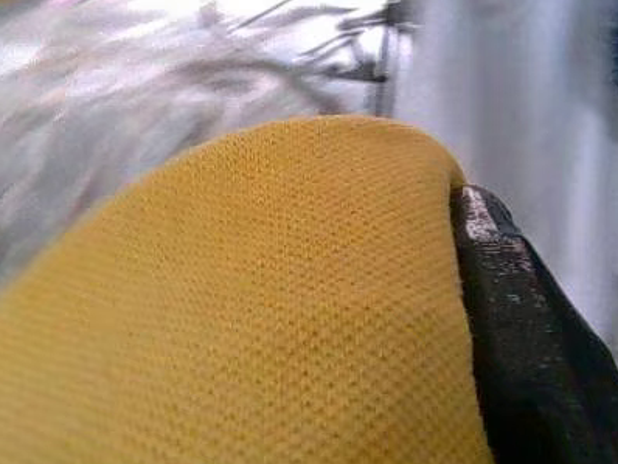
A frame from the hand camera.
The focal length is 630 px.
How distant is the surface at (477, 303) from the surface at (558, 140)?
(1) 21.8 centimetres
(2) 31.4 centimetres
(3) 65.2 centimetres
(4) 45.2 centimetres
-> (3)
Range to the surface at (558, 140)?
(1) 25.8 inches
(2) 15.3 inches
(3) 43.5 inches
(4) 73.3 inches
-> (1)
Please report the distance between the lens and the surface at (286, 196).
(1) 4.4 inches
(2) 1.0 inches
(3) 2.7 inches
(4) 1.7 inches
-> (3)
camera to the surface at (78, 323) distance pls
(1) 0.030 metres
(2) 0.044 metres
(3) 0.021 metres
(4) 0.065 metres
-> (4)
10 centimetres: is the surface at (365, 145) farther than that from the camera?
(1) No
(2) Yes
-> (1)
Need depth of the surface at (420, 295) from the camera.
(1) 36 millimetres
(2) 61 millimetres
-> (2)
